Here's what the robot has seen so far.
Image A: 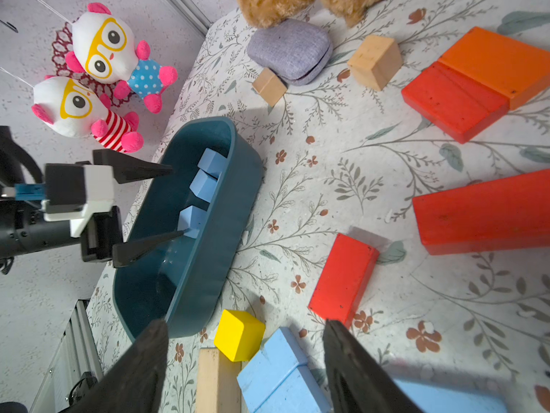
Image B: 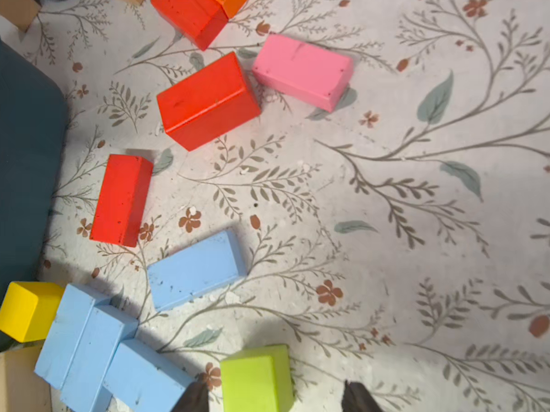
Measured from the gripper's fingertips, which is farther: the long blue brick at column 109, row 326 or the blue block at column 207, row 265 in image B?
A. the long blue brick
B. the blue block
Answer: A
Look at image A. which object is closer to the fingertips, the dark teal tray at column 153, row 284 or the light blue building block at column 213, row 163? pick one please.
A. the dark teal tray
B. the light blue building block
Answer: B
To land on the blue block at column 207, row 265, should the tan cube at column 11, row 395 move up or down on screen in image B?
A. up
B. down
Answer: A
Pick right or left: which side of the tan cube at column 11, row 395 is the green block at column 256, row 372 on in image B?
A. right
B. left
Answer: A
